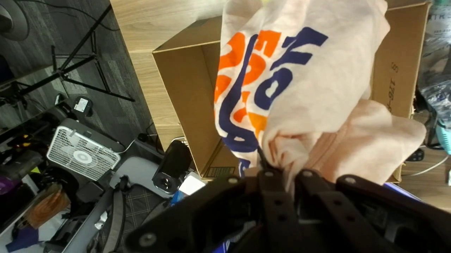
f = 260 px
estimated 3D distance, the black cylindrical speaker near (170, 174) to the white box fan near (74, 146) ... 164.1cm.
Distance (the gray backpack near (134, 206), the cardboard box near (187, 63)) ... 114.1cm.
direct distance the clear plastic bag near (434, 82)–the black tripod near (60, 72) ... 162.4cm.
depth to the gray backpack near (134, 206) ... 150.5cm.
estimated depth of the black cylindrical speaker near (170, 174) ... 88.3cm.
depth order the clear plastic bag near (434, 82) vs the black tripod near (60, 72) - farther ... The black tripod.
